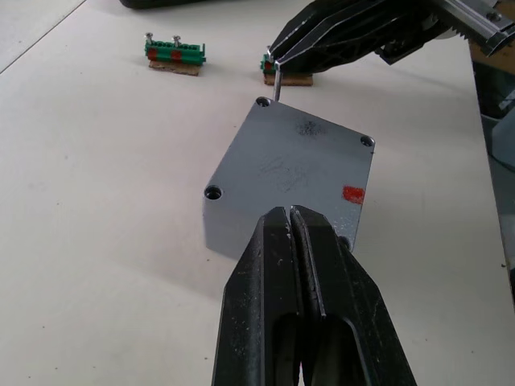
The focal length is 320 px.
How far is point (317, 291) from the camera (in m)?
0.061
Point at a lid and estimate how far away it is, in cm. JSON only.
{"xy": [294, 173], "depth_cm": 15.5}
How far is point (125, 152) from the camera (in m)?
0.216
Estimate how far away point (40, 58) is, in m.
0.253
